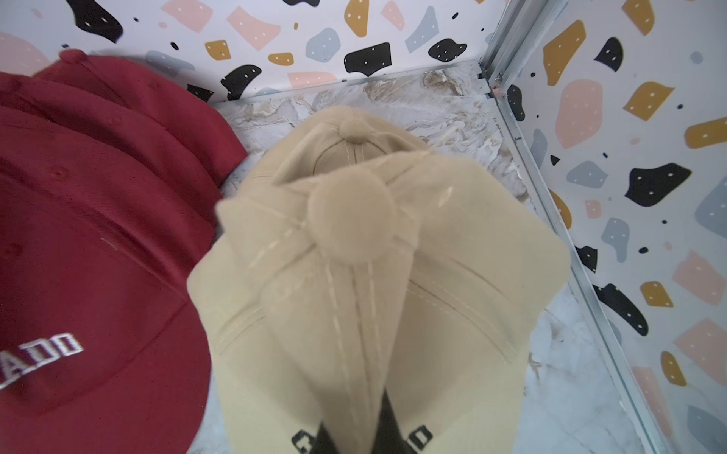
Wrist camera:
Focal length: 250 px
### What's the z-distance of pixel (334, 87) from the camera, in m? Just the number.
0.291

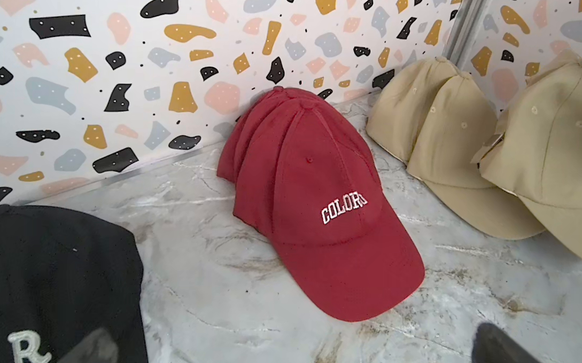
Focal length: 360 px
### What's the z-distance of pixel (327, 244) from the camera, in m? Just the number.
0.410

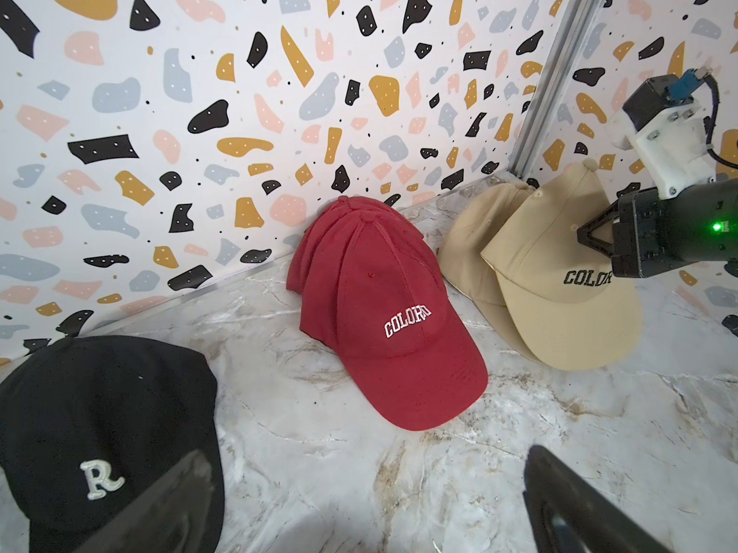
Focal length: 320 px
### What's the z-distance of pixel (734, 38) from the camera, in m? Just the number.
0.396

